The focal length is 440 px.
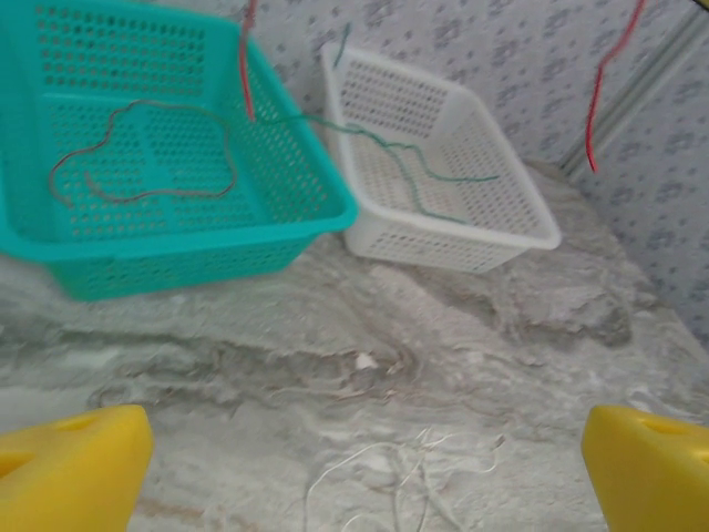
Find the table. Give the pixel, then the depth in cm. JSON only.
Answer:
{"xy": [499, 344], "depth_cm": 49.8}

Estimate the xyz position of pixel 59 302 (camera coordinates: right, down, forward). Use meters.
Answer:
(-0.238, 0.028, 0.340)

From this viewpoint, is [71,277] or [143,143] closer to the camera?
[71,277]

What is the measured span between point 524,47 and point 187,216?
59.3 centimetres

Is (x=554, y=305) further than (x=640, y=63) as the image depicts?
No

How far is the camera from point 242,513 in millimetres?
296

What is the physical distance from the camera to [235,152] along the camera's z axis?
0.524 metres

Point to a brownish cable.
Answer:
[166,193]

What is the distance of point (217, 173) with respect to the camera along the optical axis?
49.6 centimetres

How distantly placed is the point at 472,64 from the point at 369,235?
0.418 meters

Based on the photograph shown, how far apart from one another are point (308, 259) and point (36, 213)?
241mm

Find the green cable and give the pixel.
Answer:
(377, 136)

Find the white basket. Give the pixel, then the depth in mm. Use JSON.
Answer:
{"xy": [443, 253], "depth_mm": 490}

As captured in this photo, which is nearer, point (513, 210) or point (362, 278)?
point (362, 278)

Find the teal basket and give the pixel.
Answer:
(166, 261)

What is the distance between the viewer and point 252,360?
1.216 ft

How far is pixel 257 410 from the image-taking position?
0.345m

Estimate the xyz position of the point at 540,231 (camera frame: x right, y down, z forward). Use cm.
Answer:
(21.1, -4.2, 50.8)

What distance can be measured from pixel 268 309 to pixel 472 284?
0.268 meters

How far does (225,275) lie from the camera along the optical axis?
393 millimetres

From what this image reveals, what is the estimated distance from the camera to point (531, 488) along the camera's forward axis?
0.393 meters

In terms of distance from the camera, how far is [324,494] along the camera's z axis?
32.4 centimetres
